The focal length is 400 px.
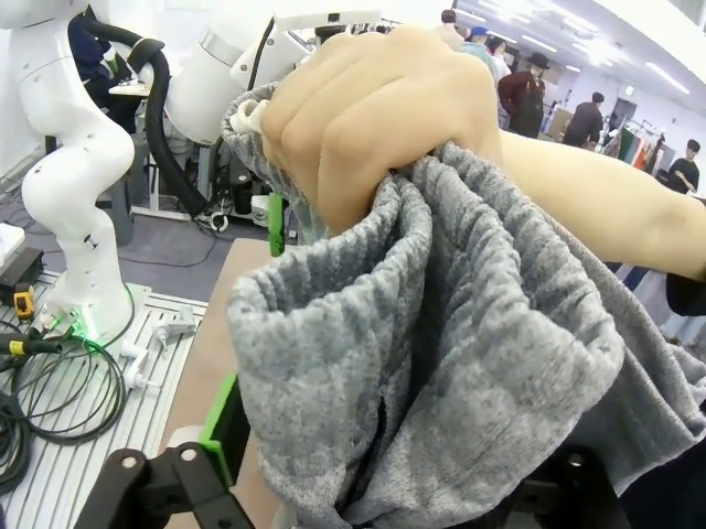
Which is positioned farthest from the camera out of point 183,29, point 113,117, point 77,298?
point 113,117

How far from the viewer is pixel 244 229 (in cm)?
247.3

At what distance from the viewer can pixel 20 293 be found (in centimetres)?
63.8

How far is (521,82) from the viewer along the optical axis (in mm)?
3256

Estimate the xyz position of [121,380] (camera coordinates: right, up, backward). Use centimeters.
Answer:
(-42.3, -19.5, -63.1)

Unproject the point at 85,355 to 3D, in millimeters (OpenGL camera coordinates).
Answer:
(-517, -157, -643)

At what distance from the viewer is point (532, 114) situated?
132.27 inches

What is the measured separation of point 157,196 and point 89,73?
1024mm

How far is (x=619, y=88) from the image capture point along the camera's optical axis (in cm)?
459.7

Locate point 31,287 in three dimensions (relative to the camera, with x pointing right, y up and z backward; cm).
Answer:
(-70.8, -2.8, -67.9)

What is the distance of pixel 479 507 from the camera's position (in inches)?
2.76

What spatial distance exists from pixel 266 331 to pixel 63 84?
2.136ft

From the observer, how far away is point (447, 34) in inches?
130.77

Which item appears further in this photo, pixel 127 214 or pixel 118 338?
pixel 127 214

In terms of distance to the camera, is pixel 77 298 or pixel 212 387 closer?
pixel 212 387

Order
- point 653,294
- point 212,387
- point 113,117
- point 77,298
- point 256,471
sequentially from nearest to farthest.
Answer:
point 256,471 → point 212,387 → point 77,298 → point 113,117 → point 653,294

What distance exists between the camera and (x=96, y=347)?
0.648 meters

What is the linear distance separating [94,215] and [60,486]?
452 mm

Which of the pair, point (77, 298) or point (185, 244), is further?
point (185, 244)

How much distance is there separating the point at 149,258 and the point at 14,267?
140.0 centimetres

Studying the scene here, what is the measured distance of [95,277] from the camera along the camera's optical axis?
24.53 inches

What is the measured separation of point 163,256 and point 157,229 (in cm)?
28.8

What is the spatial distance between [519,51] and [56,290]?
18.486 feet
